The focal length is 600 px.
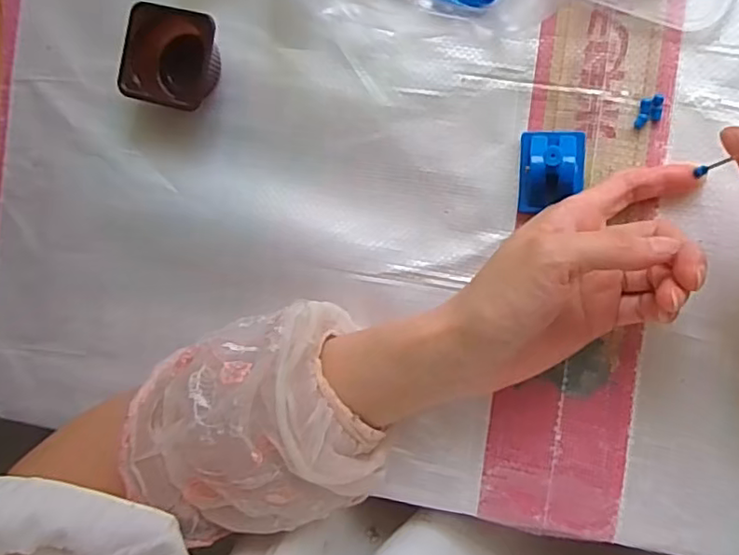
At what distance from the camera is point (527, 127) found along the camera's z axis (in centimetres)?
32.8

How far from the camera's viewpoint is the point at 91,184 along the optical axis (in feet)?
1.260

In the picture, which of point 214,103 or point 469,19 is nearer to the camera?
point 469,19

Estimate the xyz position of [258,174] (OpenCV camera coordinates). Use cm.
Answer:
(-6.5, -6.1, 36.5)

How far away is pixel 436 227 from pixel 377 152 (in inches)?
2.16

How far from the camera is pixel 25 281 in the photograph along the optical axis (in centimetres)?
40.1

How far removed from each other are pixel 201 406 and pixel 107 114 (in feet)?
0.683

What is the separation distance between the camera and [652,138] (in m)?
0.312

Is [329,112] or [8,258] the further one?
[8,258]

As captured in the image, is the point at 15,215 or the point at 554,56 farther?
the point at 15,215

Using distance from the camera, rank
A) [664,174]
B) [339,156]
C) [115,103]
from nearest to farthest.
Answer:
[664,174], [339,156], [115,103]

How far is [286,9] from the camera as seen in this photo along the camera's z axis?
0.353 m

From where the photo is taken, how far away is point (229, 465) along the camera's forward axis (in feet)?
0.929

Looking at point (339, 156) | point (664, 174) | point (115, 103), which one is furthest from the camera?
point (115, 103)

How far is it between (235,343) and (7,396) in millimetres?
190

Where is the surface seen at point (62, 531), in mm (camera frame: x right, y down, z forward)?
(-138, 115, 285)

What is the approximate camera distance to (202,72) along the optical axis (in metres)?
0.345

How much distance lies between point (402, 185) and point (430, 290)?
0.062 meters

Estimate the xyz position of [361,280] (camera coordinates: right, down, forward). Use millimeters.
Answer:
(-4, 1, 348)

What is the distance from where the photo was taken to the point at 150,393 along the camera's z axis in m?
0.307

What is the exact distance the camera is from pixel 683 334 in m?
0.309

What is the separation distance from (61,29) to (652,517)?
0.456m

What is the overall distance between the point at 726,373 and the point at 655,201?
0.098 m
